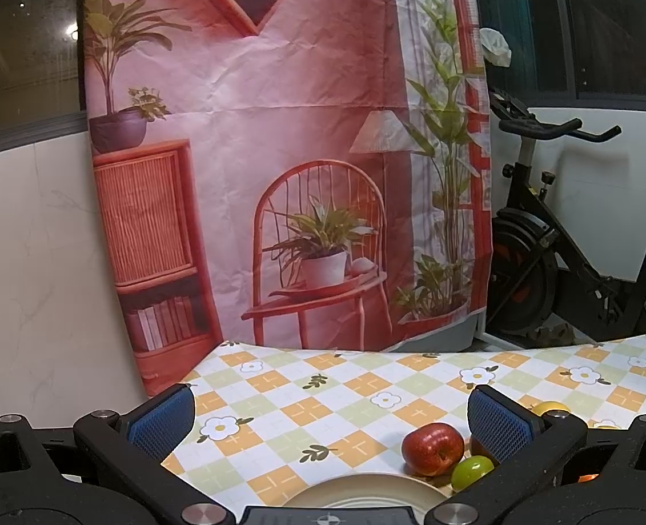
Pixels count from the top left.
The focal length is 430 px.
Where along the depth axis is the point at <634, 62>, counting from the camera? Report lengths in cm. 121.0 cm, roughly.
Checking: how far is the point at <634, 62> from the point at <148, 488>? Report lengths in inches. Roughly 74.3 in in a straight line.
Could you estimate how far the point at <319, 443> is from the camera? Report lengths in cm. 51.0 cm or so.
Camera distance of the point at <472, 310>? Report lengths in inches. 60.0 in or so.
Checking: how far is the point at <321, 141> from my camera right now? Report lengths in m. I'd estimate 1.065 m.
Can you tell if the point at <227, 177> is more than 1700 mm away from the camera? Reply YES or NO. NO
